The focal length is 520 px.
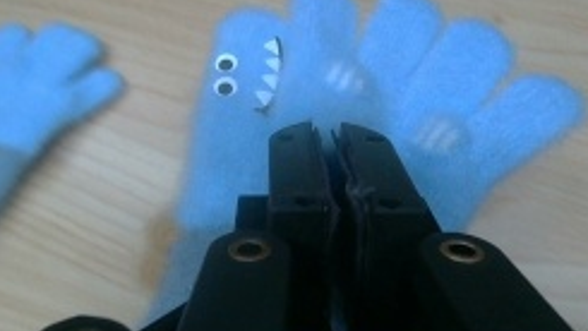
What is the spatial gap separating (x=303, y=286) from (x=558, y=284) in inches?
5.74

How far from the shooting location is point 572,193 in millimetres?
209

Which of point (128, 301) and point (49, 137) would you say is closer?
point (128, 301)

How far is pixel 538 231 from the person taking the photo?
20.1cm

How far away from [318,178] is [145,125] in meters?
0.152

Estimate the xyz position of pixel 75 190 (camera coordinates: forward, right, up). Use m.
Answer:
(0.206, -0.088, -0.010)

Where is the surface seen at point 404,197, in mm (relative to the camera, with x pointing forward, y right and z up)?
(81, 17, -5)

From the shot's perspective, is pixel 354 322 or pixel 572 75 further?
pixel 572 75

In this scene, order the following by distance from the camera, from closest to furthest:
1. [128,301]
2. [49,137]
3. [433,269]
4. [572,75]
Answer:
1. [433,269]
2. [128,301]
3. [49,137]
4. [572,75]

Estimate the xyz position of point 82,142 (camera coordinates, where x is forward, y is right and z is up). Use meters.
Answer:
(0.217, -0.089, 0.010)

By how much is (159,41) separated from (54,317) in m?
0.131

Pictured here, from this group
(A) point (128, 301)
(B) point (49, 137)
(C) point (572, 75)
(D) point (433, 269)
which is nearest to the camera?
(D) point (433, 269)

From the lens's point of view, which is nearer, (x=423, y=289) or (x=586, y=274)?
(x=423, y=289)

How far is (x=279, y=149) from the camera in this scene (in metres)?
0.097

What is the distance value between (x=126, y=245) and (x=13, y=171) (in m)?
0.054

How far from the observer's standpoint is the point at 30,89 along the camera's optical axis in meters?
0.215

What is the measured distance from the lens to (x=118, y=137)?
219mm

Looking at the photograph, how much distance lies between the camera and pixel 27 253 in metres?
0.193

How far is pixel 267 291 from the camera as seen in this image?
66 mm

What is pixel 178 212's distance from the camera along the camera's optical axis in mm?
200

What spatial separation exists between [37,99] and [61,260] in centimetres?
7.0

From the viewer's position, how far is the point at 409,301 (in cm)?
8.0
